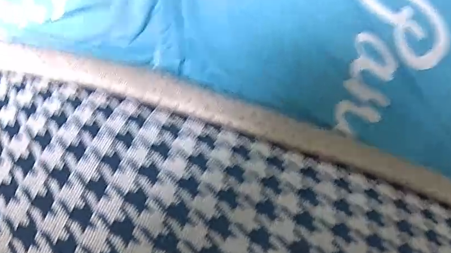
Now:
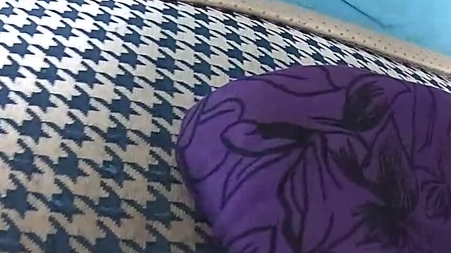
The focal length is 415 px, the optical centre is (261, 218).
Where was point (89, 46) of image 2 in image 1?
[216, 206]
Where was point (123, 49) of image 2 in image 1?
[255, 219]
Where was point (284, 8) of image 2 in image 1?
[428, 177]
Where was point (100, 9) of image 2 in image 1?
[232, 154]
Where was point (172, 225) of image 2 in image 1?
out of view
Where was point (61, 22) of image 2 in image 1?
[186, 164]
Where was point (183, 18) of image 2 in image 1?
[323, 180]
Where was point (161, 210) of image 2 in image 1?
out of view
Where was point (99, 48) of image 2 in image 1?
[228, 212]
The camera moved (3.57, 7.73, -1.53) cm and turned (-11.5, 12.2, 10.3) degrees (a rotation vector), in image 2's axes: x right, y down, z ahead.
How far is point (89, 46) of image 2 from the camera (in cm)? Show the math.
Match in image 1: (216, 206)
Lens distortion: too large to triangulate
Depth by eye ≈ 26.7 cm
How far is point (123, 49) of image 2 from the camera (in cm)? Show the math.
Match in image 1: (255, 219)
Lens distortion: too large to triangulate
Depth by eye ≈ 27.6 cm
